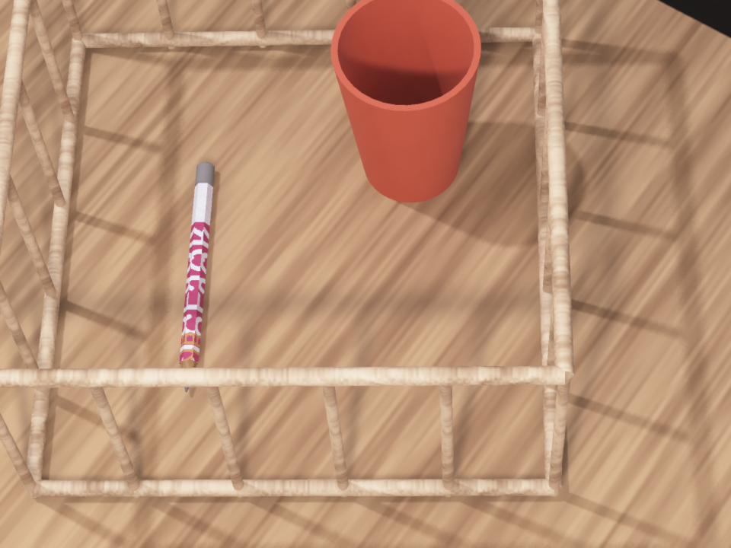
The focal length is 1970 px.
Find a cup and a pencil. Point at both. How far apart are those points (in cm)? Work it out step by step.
Cup: pixel (407, 72), depth ≈ 93.0 cm
Pencil: pixel (196, 266), depth ≈ 92.2 cm
Difference in the image plane ≈ 13.5 cm
Depth difference = 93.0 − 92.2 = 0.8 cm
Distance = √(difference in the image plane² + depth difference²) = √(13.5² + 0.8²) = 13.5 cm
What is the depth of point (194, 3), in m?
1.006
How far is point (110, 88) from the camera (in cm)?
98.3
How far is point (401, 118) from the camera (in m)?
0.862
